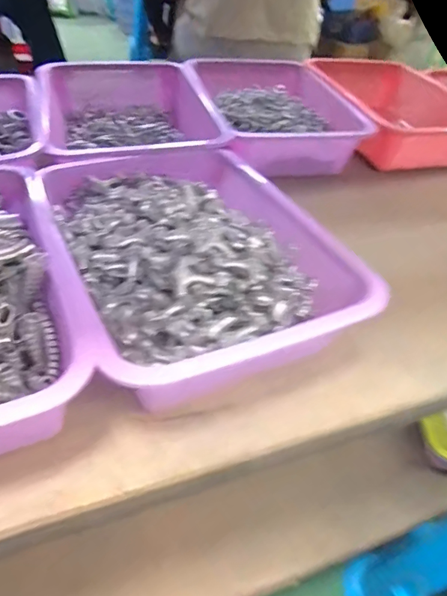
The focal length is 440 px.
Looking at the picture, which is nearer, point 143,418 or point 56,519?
point 56,519

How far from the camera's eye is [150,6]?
226.7cm

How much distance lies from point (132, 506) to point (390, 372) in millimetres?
233

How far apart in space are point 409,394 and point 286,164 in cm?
36.0

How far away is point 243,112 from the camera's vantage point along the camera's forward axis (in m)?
0.638

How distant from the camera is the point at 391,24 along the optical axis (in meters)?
1.854

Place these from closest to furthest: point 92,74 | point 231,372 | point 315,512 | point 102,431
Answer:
point 102,431
point 231,372
point 315,512
point 92,74

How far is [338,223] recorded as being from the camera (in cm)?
55.5

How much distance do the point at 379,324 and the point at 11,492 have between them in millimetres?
336

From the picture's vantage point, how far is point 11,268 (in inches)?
13.29

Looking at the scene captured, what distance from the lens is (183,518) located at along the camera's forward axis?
0.586 metres

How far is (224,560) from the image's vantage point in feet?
1.891

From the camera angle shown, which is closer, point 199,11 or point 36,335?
point 36,335

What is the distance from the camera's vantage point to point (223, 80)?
764 mm

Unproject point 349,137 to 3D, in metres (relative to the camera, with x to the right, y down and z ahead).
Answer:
(0.167, -0.212, 0.588)

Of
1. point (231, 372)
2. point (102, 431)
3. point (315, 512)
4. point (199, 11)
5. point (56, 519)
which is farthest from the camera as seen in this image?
point (199, 11)

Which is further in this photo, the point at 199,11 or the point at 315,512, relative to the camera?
the point at 199,11

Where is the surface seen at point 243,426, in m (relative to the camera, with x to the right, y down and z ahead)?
(0.015, 0.095, 0.328)

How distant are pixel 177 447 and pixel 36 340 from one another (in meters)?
0.122

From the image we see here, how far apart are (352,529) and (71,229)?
0.540 m

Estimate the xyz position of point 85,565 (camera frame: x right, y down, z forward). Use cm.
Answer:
(-17.6, 34.1, 56.5)

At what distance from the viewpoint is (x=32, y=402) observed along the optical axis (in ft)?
0.789

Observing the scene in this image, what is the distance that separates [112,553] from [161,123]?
59.7 cm
